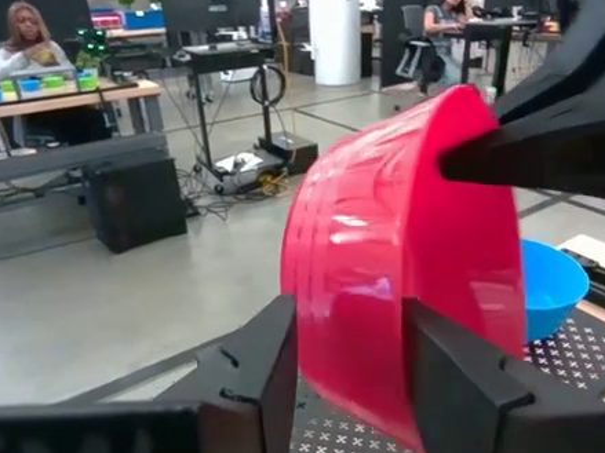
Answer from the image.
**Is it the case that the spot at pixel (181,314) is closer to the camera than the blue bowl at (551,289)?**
No.

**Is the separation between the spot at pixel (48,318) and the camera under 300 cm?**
Yes.

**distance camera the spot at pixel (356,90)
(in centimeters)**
587.5 cm.

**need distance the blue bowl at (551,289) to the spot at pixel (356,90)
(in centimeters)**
579.0 cm.

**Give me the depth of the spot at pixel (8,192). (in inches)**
108.5 in.

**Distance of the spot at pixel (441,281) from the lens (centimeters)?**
19.5 cm.

